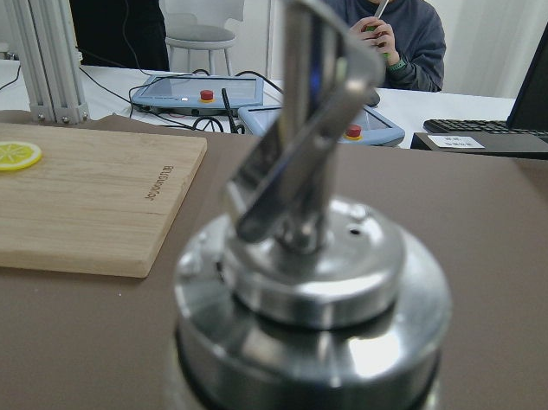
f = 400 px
- is the surface at (397, 34) closer than 220 cm to the camera
(1) Yes
(2) No
- 1
- The surface at (375, 102) and the surface at (494, 380): distance?
(1) 58.9 cm
(2) 85.9 cm
(3) 125.3 cm
- 2
- What's farther from the viewpoint: the surface at (105, 92) or the surface at (233, 187)?
(1) the surface at (233, 187)
(2) the surface at (105, 92)
- 2
- Does the surface at (375, 102) lie farther from the camera than the surface at (344, 263)?
(1) Yes
(2) No
- 1
- What is the distance between the camera and the surface at (74, 157)?
(1) 23.9 cm
(2) 43.1 cm
- 2
- Depth reading at the surface at (494, 380)?
(1) 11.7 cm
(2) 51.8 cm
(3) 109.0 cm
(4) 24.6 cm
- 4
- dist the surface at (105, 92) to the surface at (397, 34)?
(1) 44.2 cm
(2) 95.6 cm
- 2
